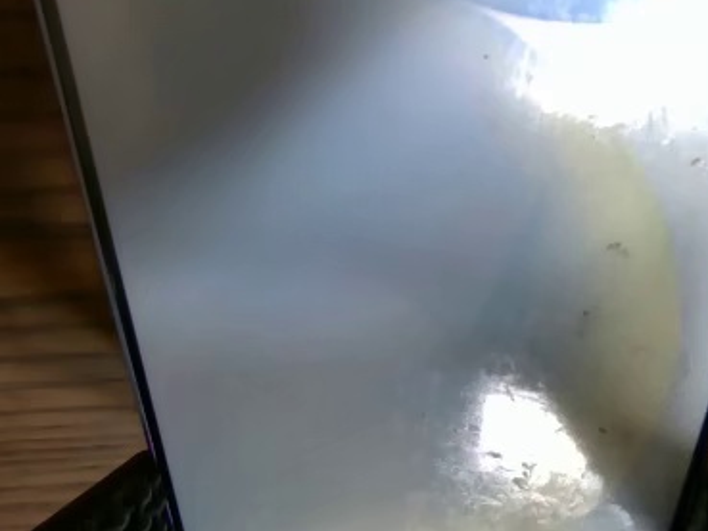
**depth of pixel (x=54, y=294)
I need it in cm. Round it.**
9 cm, roughly.

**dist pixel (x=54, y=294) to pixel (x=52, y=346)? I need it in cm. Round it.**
Somewhere around 1 cm.

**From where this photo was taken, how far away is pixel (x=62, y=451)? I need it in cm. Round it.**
Somewhere near 11 cm.

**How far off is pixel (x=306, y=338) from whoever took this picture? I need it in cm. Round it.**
Maybe 8 cm.

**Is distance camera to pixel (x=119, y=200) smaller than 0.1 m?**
Yes

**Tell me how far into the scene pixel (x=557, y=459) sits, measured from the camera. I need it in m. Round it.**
Roughly 0.09 m from the viewpoint.

